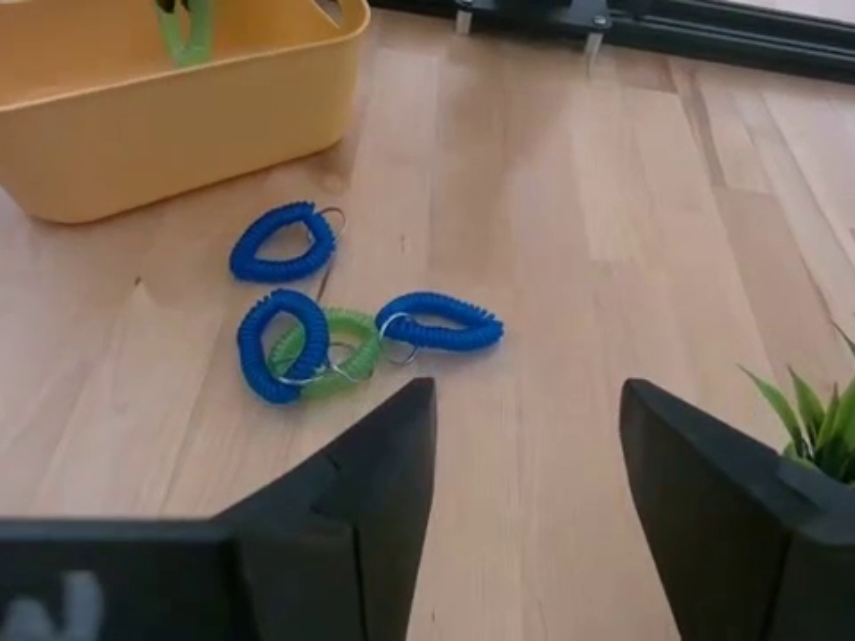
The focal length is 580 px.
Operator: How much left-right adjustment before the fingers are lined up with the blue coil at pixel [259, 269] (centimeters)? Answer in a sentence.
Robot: The left-right offset of the blue coil at pixel [259, 269] with respect to the end effector is 11.4 centimeters to the left.
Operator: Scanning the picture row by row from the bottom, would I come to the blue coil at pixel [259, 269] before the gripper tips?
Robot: Nope.
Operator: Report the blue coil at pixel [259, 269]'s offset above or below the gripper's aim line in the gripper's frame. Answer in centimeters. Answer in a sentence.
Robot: The up/down offset of the blue coil at pixel [259, 269] from the tool axis, in the gripper frame, is 2.1 centimeters down.
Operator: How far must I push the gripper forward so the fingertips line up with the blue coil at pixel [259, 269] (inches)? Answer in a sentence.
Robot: Ignoring sideways offset, the blue coil at pixel [259, 269] is ahead of the fingertips along the approach axis by 7.1 inches.
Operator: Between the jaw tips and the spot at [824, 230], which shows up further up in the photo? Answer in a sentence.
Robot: In the photo, the spot at [824, 230] appears further up.
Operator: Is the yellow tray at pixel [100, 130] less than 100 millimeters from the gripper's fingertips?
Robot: nope
